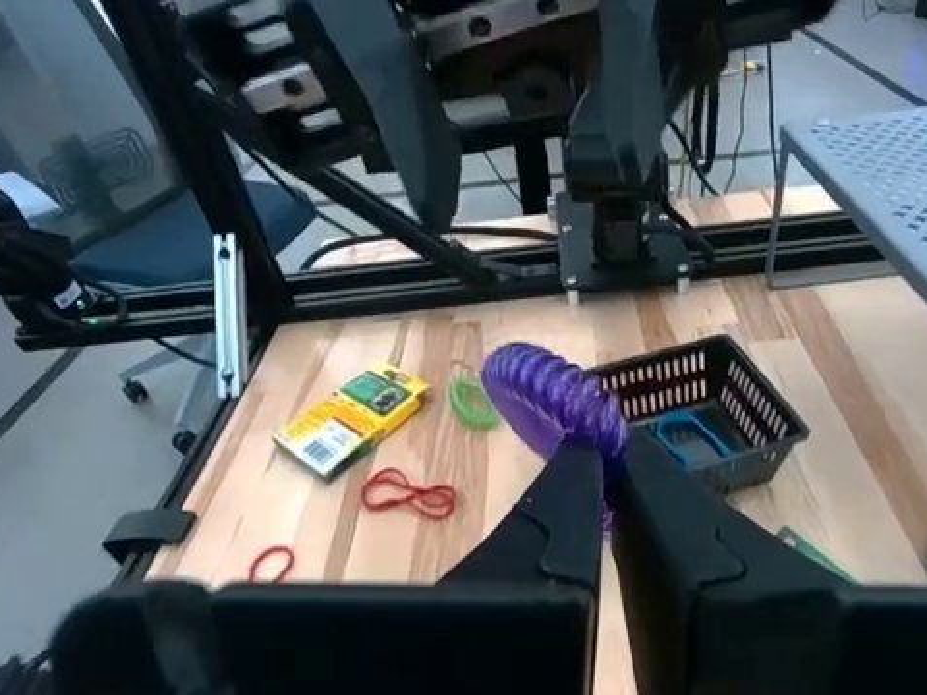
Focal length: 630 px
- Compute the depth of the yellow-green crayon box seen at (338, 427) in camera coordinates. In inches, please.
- 19.8 in
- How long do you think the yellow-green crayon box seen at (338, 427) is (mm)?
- 111 mm
